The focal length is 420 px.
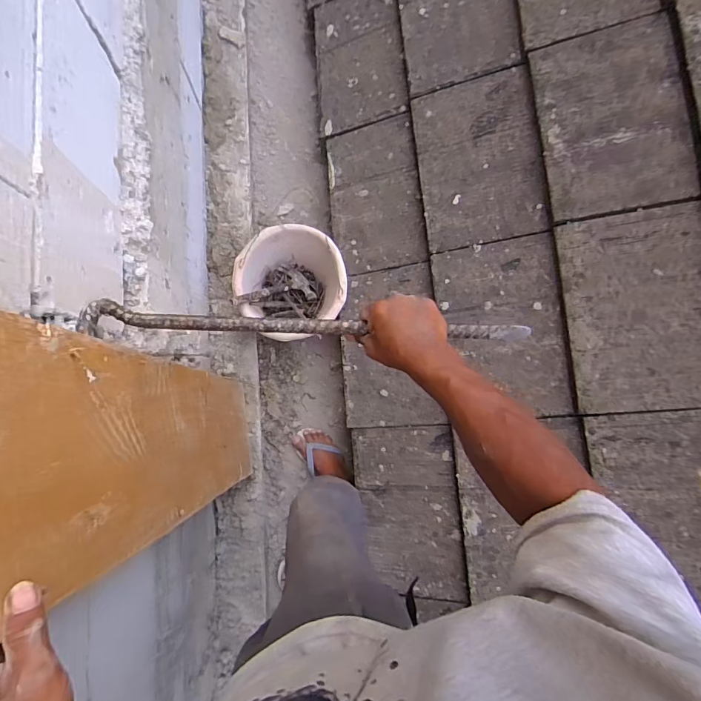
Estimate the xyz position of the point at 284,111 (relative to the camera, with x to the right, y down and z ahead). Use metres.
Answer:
(-0.210, -0.755, 1.315)

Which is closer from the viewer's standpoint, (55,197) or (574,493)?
(574,493)

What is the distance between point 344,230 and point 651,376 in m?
0.761

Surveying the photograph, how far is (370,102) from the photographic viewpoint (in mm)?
1089

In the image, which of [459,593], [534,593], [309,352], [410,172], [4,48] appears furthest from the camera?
[309,352]

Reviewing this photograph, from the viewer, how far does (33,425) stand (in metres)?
0.342

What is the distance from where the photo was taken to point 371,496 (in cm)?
103.2

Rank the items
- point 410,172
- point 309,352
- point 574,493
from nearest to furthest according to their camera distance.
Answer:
1. point 574,493
2. point 410,172
3. point 309,352

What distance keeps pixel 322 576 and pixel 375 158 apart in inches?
37.64

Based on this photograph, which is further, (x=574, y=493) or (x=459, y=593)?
(x=459, y=593)

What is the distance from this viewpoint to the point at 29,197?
0.414m

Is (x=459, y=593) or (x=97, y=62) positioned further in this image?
(x=459, y=593)

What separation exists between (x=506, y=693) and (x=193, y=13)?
1527 mm

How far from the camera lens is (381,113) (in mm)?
1076

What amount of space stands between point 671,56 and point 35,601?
1257mm

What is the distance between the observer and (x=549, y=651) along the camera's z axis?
227mm

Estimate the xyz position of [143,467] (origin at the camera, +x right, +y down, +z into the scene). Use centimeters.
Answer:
(-25.3, 14.3, 50.9)

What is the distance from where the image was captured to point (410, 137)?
1.031 m

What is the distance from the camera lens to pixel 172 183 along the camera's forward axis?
828mm

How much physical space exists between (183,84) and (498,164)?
30.31 inches

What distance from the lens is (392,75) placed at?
3.504 feet

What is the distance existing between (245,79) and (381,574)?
1.440 meters

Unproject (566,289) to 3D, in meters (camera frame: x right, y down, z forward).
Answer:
(0.438, -0.124, 0.843)
